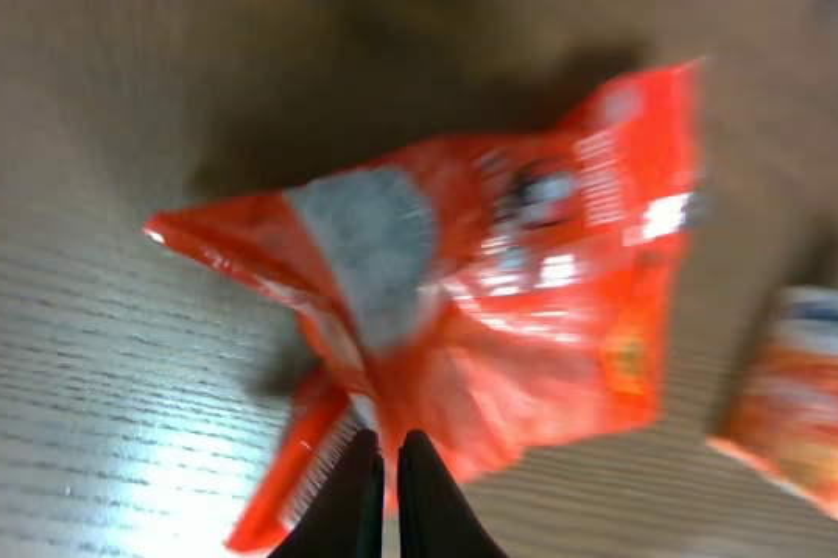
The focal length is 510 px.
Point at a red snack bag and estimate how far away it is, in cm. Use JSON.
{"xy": [802, 427], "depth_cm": 17.6}
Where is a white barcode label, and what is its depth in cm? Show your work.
Location: (362, 208)
Edge pixels: (331, 272), (434, 218)
Apparent span = sqrt((434 - 331)**2 + (272 - 218)**2) = 116 px
True span ~ 3.0 cm
Distance from the camera = focal length * true span / apparent span = 510 * 3.0 / 116 = 13.2 cm
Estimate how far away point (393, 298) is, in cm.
13.6
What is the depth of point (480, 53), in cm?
15.3
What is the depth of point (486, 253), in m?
0.137
